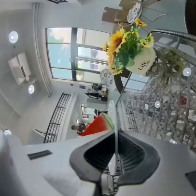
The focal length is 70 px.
The range from the camera to the spot at pixel (70,105) is 4.74 meters.
Seen from the camera, the spot at pixel (56,64) lies further off than the spot at pixel (59,35) by about 1.27 meters.
The z-distance from the camera to the spot at pixel (64,127) is 3.82 meters.
The camera sees the spot at pixel (73,73) at a depth of 4.64 meters.
Between the spot at pixel (91,54) and the spot at pixel (141,52), the nearer to the camera turns out to be the spot at pixel (141,52).
Measured in 3D, the distance from the spot at pixel (64,127) to the spot at pixel (73,73) is 3.18 meters.
